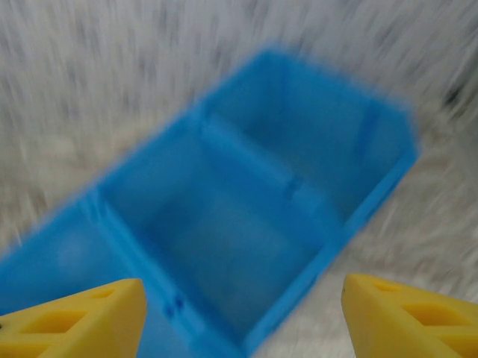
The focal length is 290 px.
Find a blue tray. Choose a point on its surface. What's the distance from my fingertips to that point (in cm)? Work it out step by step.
Where the fingertips would meet: pixel (243, 289), depth ≈ 9.3 cm
Blue tray: pixel (229, 210), depth ≈ 39.7 cm
Forward = object depth - fingertip depth = 39.7 - 9.3 = 30.4 cm
Right of the fingertips ≈ -1.5 cm
Down from the fingertips ≈ 0.7 cm
Total distance = √(forward² + right² + down²) = √(30.4² + (-1.5)² + 0.7²) = 30.4 cm
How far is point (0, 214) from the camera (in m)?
0.460
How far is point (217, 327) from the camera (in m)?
0.264
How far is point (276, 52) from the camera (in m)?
0.396
